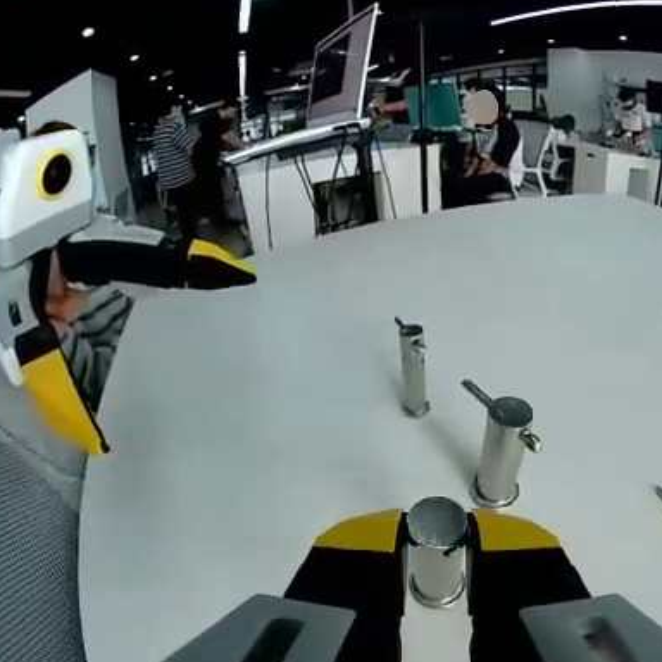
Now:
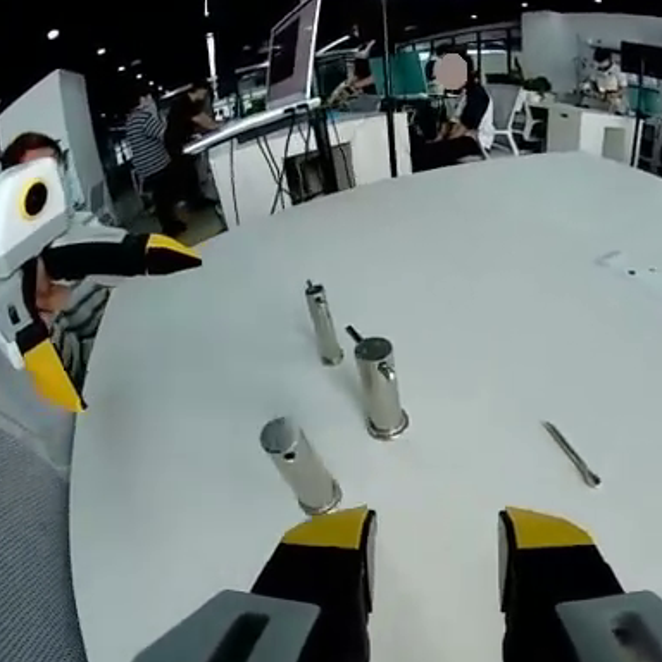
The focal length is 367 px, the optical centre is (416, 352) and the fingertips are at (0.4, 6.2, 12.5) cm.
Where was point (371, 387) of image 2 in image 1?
[499, 454]
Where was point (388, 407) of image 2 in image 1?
[506, 477]
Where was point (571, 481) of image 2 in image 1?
out of view
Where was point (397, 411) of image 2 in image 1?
[512, 481]
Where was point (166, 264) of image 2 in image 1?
[209, 278]
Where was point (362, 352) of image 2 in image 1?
[498, 415]
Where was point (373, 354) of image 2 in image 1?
[512, 418]
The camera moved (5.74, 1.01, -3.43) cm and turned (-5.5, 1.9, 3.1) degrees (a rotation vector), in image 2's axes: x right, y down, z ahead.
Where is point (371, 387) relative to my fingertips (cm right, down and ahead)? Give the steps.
Match in image 1: (499, 454)
Lens distortion: small
Corrected for the turn = (499, 454) rotated by (5.5, -1.9, -3.1) degrees = (489, 412)
Shift in x = 489 - 371 = 118 px
Pixels from centre = 489 - 416 = 73 px
Depth = (focal length × move right - pixels from centre × move ahead) / shift = (367 × 5.74 - 73 × (-3.43)) / 118 = (2106.58 - (-250.39)) / 118 = 2356.97 / 118 = 20.0 cm
Right of the camera = (x - centre x) × depth / focal length = (371 - 416) × 20.0 / 367 = -2.5 cm
Down from the camera = (y - centre y) × depth / focal length = (387 - 352) × 20.0 / 367 = 1.9 cm
Offset = (right, down, depth) - fingertips = (-2.5, 1.9, 20.0) - (0.4, 6.2, 12.5) = (-2.9, -4.3, 7.5) cm
Between the fingers? no
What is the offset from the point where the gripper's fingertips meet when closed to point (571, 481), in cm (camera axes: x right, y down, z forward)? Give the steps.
Match in image 1: out of view, so can't triangulate
Depth by eye ≈ 18.9 cm
Right of the camera ≈ 8.9 cm
Down from the camera ≈ 7.4 cm
Offset = (right, down, depth) - fingertips = (8.9, 7.4, 18.9) - (0.4, 6.2, 12.5) = (8.5, 1.2, 6.4) cm
Between the fingers? no
